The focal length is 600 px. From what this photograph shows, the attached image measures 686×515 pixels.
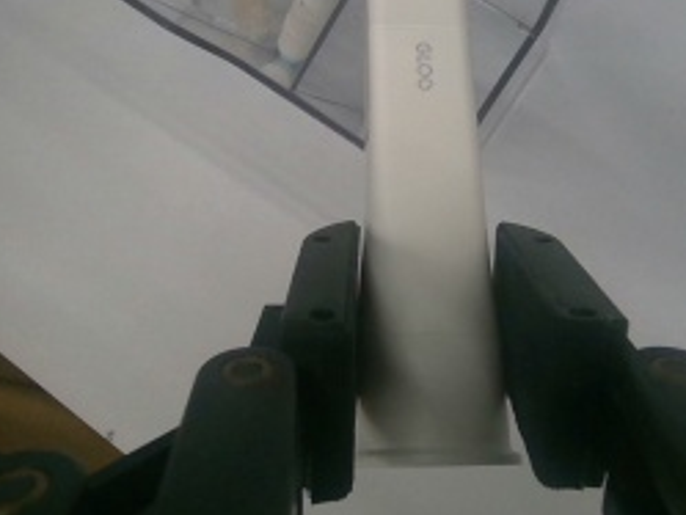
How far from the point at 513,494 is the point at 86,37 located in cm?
25.1

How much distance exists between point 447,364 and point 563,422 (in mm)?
18

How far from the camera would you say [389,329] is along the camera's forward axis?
89mm

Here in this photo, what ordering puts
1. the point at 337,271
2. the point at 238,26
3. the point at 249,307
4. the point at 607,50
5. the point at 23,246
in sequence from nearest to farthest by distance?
1. the point at 337,271
2. the point at 607,50
3. the point at 238,26
4. the point at 249,307
5. the point at 23,246

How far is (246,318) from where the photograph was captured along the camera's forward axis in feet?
0.82

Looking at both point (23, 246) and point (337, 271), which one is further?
point (23, 246)

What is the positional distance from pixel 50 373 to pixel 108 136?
0.11 meters

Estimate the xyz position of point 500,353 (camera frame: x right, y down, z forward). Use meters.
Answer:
(0.024, 0.014, 0.090)

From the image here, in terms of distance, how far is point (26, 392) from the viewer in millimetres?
322

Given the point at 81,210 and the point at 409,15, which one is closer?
the point at 409,15

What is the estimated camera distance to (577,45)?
0.20 metres

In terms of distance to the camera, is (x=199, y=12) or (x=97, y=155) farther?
(x=97, y=155)

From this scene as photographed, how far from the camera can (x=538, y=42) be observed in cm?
20.5

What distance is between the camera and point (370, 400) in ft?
0.29

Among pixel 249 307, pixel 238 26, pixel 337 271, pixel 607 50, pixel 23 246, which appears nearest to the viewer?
pixel 337 271

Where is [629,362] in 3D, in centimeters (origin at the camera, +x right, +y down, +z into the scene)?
(3.4, 1.2, 6.9)

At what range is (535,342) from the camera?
7.8 cm

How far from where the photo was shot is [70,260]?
0.869 feet

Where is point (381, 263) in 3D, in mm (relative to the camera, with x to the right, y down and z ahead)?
(6, 1, 92)

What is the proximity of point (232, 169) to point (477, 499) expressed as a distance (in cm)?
16.3

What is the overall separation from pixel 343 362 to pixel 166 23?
0.21 meters

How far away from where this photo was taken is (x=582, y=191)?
0.688ft

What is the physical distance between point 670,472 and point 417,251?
4.6 cm
